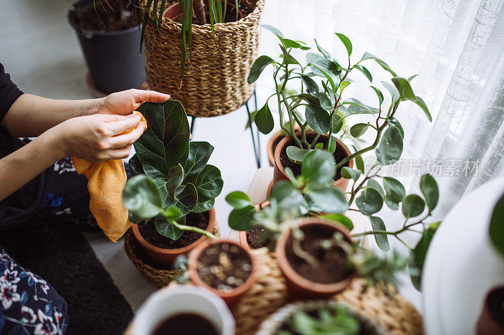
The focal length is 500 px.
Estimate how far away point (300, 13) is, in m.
1.245
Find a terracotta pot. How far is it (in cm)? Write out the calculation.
Position in the image: (171, 253)
Endpoints: (145, 252), (213, 231)
Size in the image = √((213 − 145)² + (252 − 231)²) = 71 px
Actual size ≈ 13.2 cm
Depth = focal length × actual size ÷ size in the image = 500 × 13.2 ÷ 71 = 93.0 cm
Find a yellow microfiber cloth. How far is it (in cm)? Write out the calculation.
Position in the image: (106, 192)
Endpoints: (111, 240), (133, 112)
Size in the image = √((133 − 111)² + (240 − 112)²) = 130 px
Actual size ≈ 22.2 cm
Depth = focal length × actual size ÷ size in the image = 500 × 22.2 ÷ 130 = 85.4 cm
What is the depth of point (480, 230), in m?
0.592
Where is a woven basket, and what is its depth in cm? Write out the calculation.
Position in the image: (144, 261)
Endpoints: (126, 254), (179, 271)
Size in the image = √((179 − 126)² + (271 − 254)²) = 56 px
Actual size ≈ 11.0 cm
Depth = focal length × actual size ÷ size in the image = 500 × 11.0 ÷ 56 = 98.2 cm
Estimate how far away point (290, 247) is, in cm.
57.3
